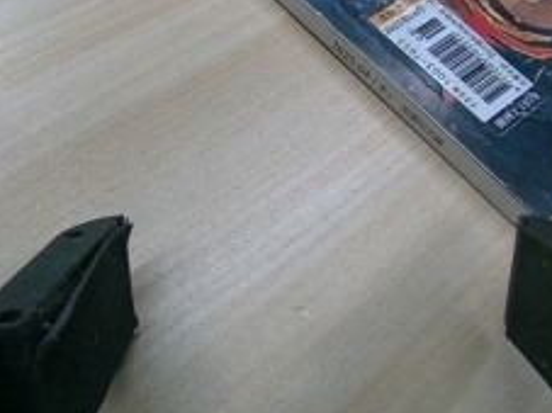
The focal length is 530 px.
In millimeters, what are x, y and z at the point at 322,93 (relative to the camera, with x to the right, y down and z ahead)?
(12, -28, 133)

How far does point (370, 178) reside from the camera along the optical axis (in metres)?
0.124

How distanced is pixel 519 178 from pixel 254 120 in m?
0.062

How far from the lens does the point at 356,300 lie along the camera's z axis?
0.111 metres

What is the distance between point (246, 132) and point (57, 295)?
0.226 ft

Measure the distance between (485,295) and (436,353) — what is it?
0.018m

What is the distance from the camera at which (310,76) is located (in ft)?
0.444

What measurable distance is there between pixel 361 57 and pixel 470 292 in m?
0.062

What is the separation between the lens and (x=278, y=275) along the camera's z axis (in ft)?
0.366

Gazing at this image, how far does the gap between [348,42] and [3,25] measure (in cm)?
8.8

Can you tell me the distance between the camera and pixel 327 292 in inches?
4.36

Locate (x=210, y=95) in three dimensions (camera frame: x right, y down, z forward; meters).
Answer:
(-0.016, -0.027, 0.130)

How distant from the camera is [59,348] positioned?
0.065 meters

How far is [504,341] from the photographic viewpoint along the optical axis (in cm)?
10.9

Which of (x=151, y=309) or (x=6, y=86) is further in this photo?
(x=6, y=86)

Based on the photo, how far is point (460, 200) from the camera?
12.3 centimetres

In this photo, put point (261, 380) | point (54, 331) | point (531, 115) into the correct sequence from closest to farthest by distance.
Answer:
point (54, 331) → point (261, 380) → point (531, 115)

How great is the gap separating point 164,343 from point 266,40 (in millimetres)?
82

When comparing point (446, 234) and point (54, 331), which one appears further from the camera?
point (446, 234)

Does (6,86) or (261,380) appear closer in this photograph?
(261,380)

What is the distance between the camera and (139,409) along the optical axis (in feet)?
0.321

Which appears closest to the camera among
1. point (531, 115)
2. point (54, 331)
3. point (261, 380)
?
point (54, 331)

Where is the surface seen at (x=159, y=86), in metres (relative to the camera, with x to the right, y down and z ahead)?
(-0.029, -0.030, 0.130)
